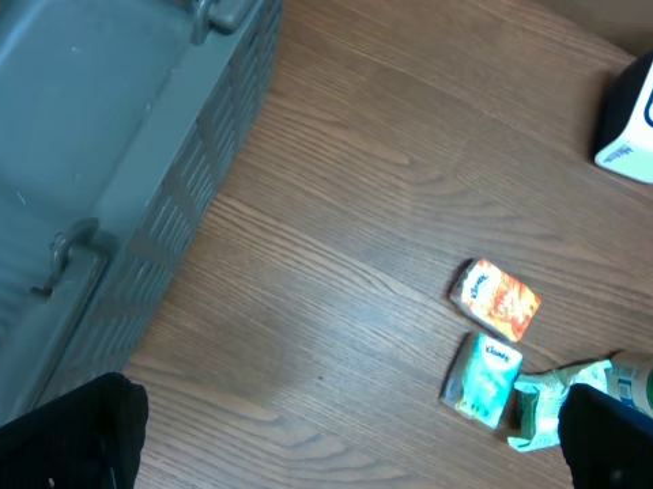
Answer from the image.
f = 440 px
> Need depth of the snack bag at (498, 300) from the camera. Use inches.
16.6
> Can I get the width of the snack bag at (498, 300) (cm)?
5.1
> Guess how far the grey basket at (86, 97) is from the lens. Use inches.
15.5
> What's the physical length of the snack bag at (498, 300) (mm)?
78
